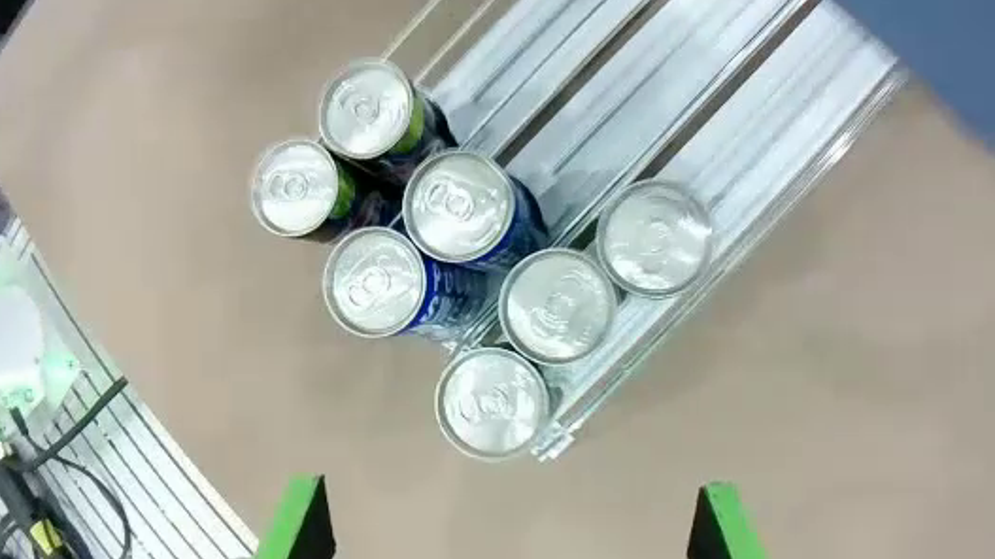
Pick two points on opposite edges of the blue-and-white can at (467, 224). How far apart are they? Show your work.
Real size ≈ 5.0 cm
Opposite edges: (440, 260), (508, 173)
Size in the image = √((508 − 440)² + (260 − 173)²) = 110 px
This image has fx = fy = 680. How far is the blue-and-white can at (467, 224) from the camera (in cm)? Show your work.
Depth = focal length × real size / size in the image = 680 × 5.0 / 110 = 30.9 cm
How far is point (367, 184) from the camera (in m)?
0.36
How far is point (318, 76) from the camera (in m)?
0.47
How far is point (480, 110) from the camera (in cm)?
44.0
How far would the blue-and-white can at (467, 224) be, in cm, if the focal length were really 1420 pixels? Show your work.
Depth = focal length × real size / size in the image = 1420 × 5.0 / 110 = 64.5 cm
